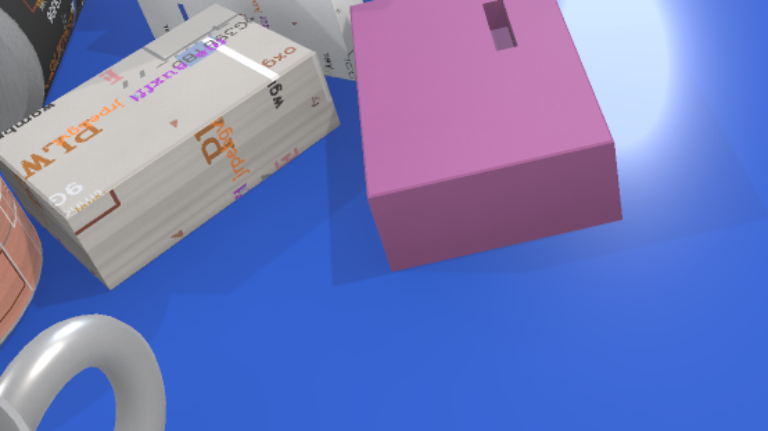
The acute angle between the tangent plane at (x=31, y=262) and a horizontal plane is 90°.
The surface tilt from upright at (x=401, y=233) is 0°.
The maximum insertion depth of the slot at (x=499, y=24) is 0.01 meters.
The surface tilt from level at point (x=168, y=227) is 90°.
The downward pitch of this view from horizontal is 42°.
